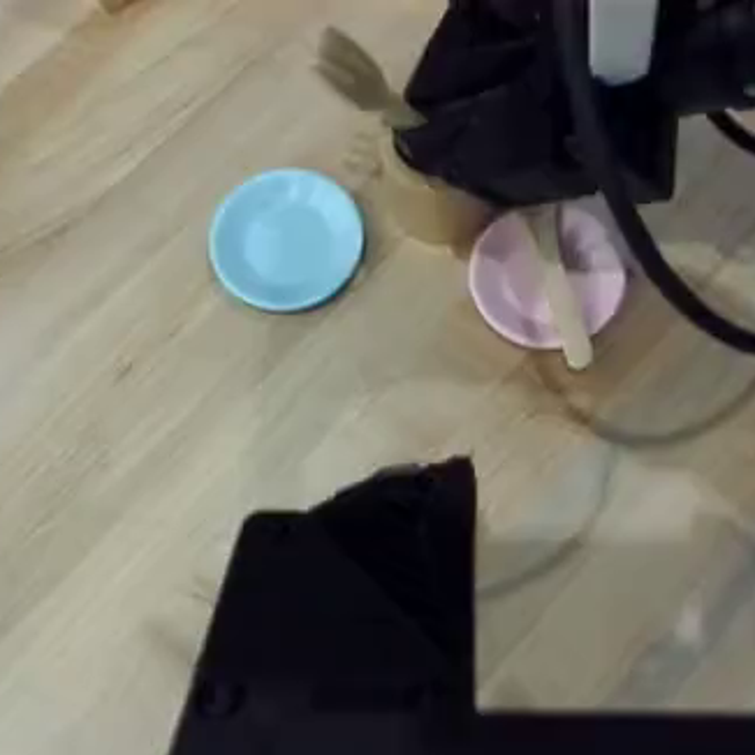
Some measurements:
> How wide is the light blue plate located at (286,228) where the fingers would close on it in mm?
Roughly 79 mm
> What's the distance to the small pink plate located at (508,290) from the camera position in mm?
Roughly 435 mm
